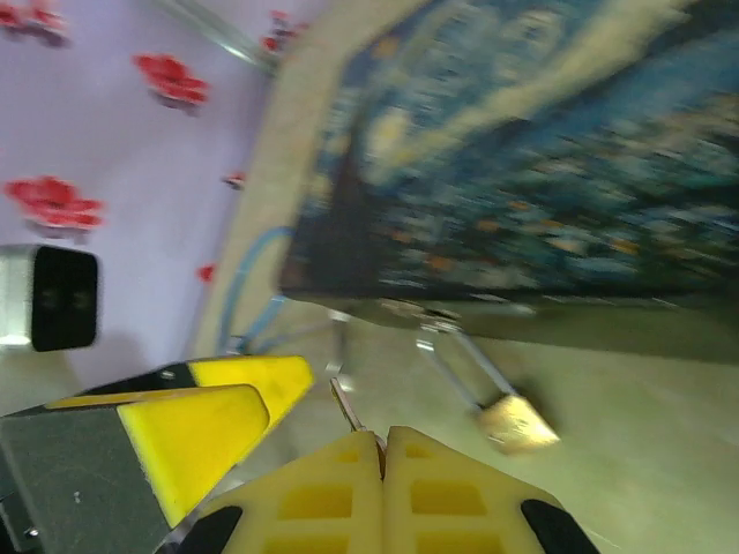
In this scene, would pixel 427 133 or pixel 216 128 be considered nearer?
pixel 427 133

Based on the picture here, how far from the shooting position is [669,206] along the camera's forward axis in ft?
0.374

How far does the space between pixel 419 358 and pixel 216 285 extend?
45.6 cm

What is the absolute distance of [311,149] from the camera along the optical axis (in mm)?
541

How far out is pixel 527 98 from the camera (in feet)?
0.546

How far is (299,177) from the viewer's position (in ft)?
1.782

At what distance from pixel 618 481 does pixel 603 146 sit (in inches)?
5.24

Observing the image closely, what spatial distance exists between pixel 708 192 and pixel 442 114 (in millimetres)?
121

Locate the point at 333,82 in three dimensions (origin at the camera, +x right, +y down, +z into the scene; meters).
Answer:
(-0.049, -0.244, 0.559)

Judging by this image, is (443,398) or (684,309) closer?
(684,309)

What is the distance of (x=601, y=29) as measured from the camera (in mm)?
149

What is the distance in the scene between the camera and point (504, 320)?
0.179 meters

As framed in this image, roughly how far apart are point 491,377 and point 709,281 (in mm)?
149

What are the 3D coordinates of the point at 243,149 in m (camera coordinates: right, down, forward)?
(-0.234, -0.232, 0.809)

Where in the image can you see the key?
(346, 404)

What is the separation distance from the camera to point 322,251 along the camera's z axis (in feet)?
0.834

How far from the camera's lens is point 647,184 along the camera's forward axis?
0.121 meters

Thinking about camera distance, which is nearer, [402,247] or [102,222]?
[402,247]
